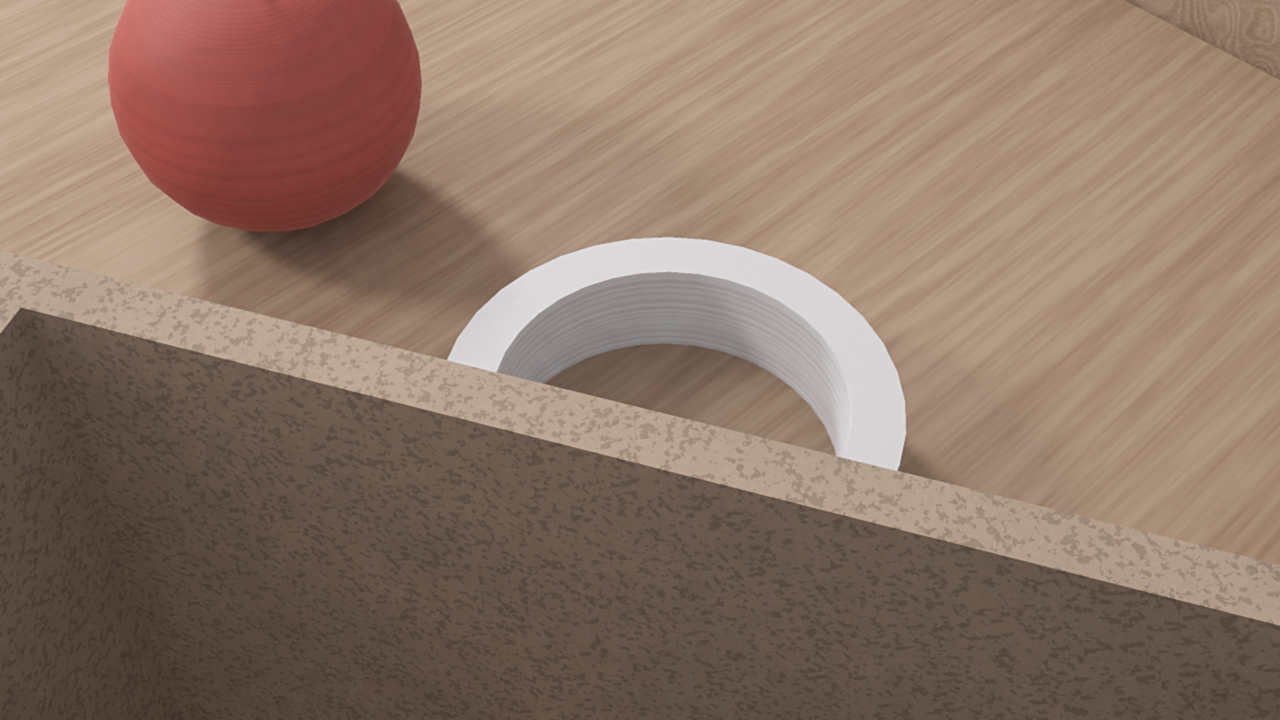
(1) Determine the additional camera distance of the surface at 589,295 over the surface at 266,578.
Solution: 0.107 metres
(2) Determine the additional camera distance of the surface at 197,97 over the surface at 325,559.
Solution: 0.111 metres
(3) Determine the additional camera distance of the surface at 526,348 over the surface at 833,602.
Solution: 0.143 metres
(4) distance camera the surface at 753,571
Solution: 0.211 metres
